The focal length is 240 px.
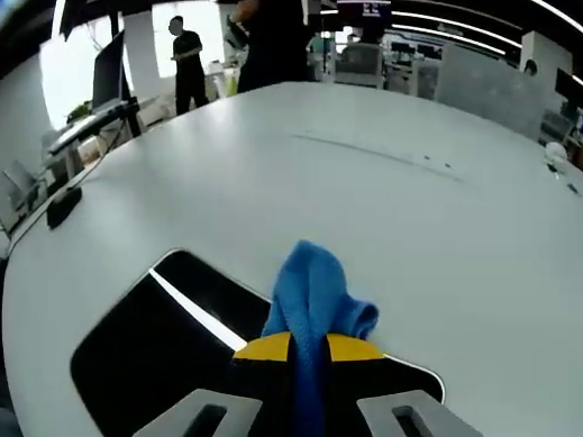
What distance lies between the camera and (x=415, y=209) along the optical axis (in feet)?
0.70

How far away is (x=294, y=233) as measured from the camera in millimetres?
199

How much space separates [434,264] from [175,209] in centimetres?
25.6

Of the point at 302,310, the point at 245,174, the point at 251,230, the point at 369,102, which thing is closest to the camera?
the point at 302,310

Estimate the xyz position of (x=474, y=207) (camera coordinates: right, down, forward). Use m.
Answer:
(0.207, -0.015, 0.212)

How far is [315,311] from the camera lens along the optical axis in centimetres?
10.9

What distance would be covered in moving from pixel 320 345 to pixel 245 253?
10.5cm

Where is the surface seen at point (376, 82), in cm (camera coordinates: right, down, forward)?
(67.9, -110.8, 161.0)

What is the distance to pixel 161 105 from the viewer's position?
385.1 centimetres

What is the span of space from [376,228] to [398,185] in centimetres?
8.2

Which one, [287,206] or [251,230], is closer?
[251,230]

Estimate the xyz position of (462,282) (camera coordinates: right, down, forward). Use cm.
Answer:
(13.1, 4.8, 14.4)

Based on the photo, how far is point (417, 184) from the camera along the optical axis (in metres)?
0.25

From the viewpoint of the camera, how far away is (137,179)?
31.6 centimetres

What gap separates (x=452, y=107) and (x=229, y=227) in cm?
87.7

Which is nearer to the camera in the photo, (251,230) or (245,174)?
(251,230)

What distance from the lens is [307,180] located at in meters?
0.26

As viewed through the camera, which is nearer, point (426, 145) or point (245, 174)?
point (245, 174)

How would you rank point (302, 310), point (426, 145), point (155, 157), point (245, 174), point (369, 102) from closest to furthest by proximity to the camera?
point (302, 310)
point (245, 174)
point (426, 145)
point (155, 157)
point (369, 102)

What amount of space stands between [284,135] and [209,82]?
14.672 ft

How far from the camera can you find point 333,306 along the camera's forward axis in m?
0.11

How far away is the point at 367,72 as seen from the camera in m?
1.58

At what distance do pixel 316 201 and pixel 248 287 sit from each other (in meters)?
0.11
